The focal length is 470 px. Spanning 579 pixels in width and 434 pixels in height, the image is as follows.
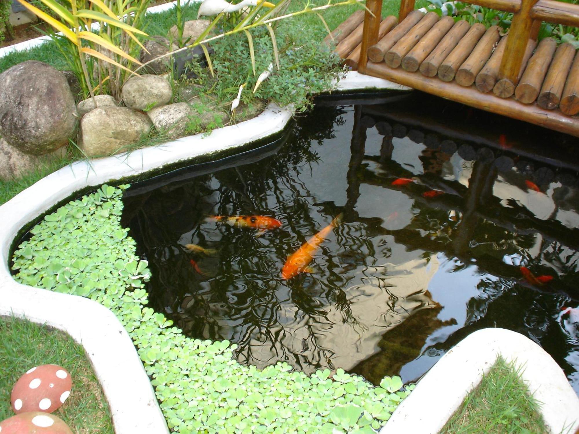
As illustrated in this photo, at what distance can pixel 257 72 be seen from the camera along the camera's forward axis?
13.9 ft

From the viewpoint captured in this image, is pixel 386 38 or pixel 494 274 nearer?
pixel 494 274

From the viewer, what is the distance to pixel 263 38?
4.20m

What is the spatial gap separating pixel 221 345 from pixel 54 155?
2219 mm

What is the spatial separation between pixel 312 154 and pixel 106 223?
1907mm

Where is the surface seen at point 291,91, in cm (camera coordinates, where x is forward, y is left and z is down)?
(424, -2, -114)

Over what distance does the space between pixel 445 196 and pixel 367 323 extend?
155cm

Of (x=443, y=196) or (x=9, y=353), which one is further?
(x=443, y=196)

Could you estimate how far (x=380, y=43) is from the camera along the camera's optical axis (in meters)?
4.94

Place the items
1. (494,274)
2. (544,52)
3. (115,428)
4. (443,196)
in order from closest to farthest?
1. (115,428)
2. (494,274)
3. (443,196)
4. (544,52)

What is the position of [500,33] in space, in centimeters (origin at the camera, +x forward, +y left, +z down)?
(521, -235, -205)

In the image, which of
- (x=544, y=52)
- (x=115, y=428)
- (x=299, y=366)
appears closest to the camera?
(x=115, y=428)

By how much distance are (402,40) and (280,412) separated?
4116mm

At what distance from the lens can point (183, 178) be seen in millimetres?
4039

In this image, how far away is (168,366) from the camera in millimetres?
2549

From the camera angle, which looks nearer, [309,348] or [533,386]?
[533,386]

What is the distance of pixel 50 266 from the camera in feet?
10.1

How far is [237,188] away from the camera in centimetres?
395

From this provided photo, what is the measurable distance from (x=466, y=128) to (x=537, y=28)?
1.38 metres

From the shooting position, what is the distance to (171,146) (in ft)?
13.0

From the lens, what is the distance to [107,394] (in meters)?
2.18

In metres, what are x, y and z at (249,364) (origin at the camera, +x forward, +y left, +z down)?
(2.64, 0.23, 0.84)

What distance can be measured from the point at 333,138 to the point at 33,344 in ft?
10.3
